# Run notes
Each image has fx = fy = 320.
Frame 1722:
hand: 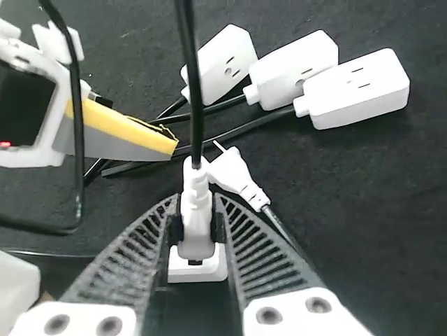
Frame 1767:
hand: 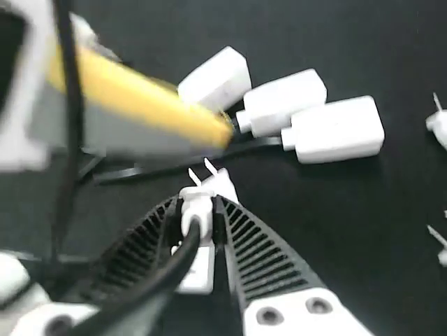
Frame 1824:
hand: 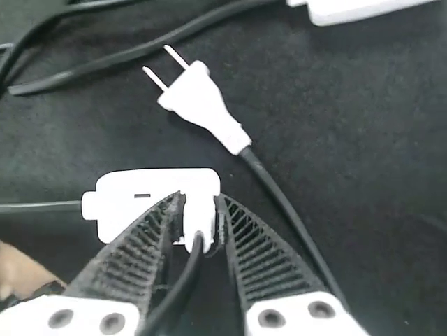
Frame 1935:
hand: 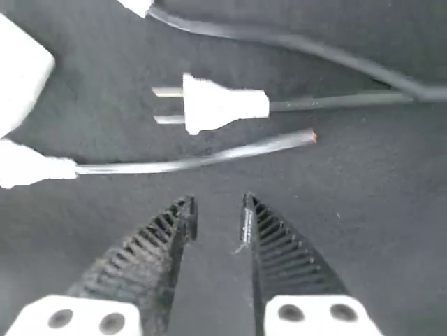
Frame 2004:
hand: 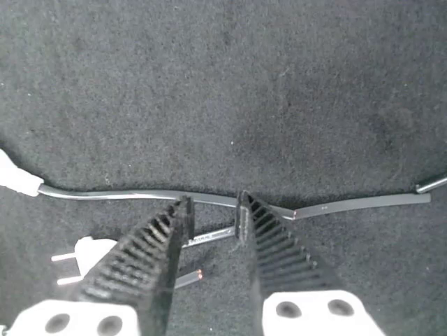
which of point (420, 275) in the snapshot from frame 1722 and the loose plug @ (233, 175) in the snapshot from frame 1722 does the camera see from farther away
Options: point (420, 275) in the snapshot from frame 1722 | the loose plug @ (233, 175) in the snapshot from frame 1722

the loose plug @ (233, 175) in the snapshot from frame 1722

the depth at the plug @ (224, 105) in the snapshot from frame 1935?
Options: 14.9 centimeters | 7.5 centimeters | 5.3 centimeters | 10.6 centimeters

14.9 centimeters

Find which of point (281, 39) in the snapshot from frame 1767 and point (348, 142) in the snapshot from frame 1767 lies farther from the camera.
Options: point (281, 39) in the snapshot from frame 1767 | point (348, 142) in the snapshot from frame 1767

point (281, 39) in the snapshot from frame 1767

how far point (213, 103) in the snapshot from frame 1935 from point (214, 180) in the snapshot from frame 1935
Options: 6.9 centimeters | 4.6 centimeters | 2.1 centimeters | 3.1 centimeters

4.6 centimeters

